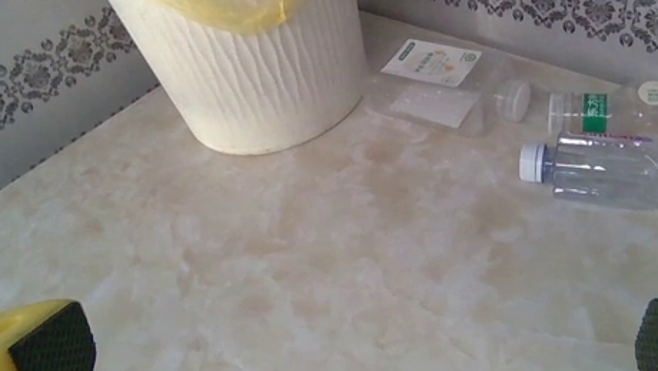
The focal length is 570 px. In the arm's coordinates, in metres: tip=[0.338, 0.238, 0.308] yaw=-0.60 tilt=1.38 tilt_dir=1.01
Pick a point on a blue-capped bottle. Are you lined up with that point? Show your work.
Blue-capped bottle: pixel (650, 175)
Going straight down, the gripper lands: below the picture
Gap right in the picture ≈ 0.170 m
Gap up in the picture ≈ 0.256 m
Picture right, in the arm's axes = (cos(yaw), sin(yaw)) = (cos(-0.60), sin(-0.60)) = (0.825, -0.565)
Picture up, in the arm's axes = (-sin(yaw), cos(yaw)) = (0.565, 0.825)
Move = gap right × picture right + gap up × picture up = 0.170 × (0.825, -0.565) + 0.256 × (0.565, 0.825) = (0.285, 0.115) m
Goal = tip + move = (0.338, 0.238) + (0.285, 0.115) = (0.623, 0.353) m
Length of the move = √(0.285² + 0.115²) = 0.307 m
Lined up (within 0.02 m)? 0.307 ≥ 0.02, so no
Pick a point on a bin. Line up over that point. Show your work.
Bin: pixel (263, 52)
Going straight down, the gripper lands: below the picture
Gap right in the picture ≈ -0.123 m
Gap up in the picture ≈ 0.387 m
Picture right, in the arm's axes = (cos(yaw), sin(yaw)) = (cos(-0.60), sin(-0.60)) = (0.825, -0.565)
Picture up, in the arm's axes = (-sin(yaw), cos(yaw)) = (0.565, 0.825)
Move = gap right × picture right + gap up × picture up = -0.123 × (0.825, -0.565) + 0.387 × (0.565, 0.825) = (0.117, 0.389) m
Goal = tip + move = (0.338, 0.238) + (0.117, 0.389) = (0.455, 0.627) m
Length of the move = √(0.117² + 0.389²) = 0.406 m
Lined up before the move (within 0.02 m)? 0.406 ≥ 0.02, so no
